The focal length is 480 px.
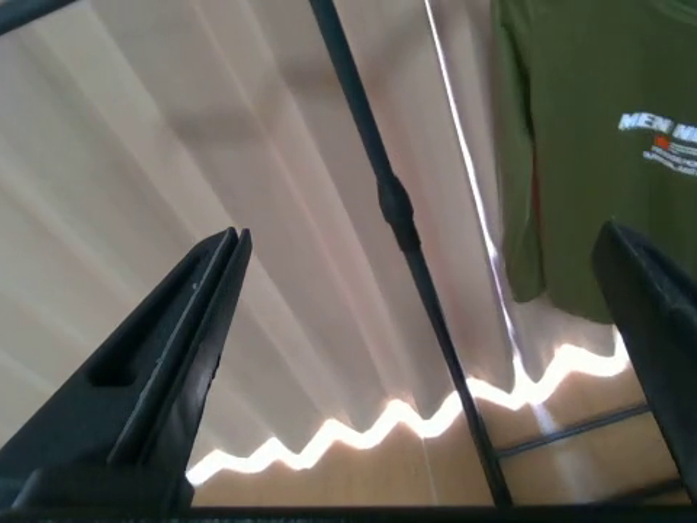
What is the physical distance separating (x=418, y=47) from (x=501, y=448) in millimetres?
902

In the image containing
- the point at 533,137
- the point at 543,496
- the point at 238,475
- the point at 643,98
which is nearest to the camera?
the point at 643,98

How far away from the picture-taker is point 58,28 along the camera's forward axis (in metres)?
0.60

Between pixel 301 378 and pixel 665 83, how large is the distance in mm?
914

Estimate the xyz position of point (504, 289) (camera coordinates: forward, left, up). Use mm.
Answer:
(978, -331, -60)

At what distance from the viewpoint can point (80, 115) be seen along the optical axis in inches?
27.00

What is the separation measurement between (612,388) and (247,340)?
2.807ft

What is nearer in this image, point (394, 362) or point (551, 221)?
point (551, 221)

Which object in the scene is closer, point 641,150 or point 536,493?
point 641,150

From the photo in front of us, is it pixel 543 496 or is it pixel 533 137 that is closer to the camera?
pixel 533 137

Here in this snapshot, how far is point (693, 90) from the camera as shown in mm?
467

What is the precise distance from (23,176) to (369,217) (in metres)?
0.53

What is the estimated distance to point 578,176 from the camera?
2.216 ft

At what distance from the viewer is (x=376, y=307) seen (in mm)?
987

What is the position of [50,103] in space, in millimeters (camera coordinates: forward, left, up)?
(672, 408, 216)

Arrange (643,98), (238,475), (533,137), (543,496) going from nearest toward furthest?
(643,98) < (533,137) < (543,496) < (238,475)

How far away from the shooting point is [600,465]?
0.98 meters

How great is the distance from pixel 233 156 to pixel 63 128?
0.23m

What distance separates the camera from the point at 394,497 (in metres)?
1.12

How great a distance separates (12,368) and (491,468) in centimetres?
102.2

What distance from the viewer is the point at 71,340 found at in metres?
0.96

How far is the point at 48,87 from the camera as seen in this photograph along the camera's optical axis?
2.160 ft

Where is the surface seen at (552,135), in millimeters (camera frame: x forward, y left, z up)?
(661, -295, 183)
